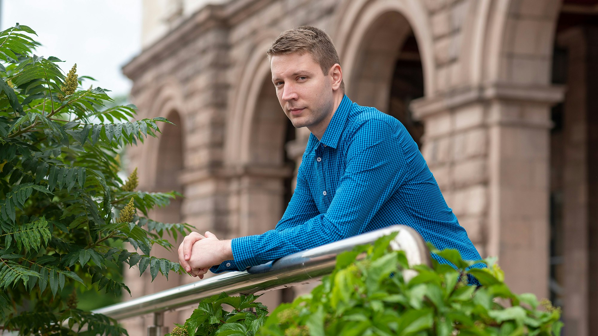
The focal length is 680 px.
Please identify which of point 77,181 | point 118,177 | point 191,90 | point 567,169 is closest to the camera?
point 77,181

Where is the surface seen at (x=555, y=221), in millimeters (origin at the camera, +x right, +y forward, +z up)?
(4637, 12367, -972)

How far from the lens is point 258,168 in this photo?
1287 centimetres

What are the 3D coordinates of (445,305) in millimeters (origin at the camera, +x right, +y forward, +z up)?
(289, 1354, -273)

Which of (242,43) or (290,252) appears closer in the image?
(290,252)

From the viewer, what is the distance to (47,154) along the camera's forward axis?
8.45 feet

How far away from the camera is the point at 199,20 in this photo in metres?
13.7

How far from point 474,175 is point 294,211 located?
16.2ft

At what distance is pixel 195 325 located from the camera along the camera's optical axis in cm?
210

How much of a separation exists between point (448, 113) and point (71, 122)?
5.62 m

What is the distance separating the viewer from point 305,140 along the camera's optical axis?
397 inches

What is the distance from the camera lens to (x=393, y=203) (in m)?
2.13

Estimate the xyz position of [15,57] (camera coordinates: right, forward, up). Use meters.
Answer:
(-1.10, 2.65, 0.43)

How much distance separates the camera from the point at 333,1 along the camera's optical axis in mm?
10297

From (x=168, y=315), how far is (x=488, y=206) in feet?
22.0

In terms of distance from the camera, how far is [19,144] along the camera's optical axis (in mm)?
2521

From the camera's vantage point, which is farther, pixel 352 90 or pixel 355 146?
pixel 352 90

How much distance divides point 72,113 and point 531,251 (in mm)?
5509

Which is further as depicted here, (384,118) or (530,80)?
(530,80)

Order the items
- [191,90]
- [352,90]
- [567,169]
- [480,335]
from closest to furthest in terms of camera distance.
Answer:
1. [480,335]
2. [352,90]
3. [567,169]
4. [191,90]

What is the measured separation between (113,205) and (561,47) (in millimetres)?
10969

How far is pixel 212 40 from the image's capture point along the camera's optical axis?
13594 mm

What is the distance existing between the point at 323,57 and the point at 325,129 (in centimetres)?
25
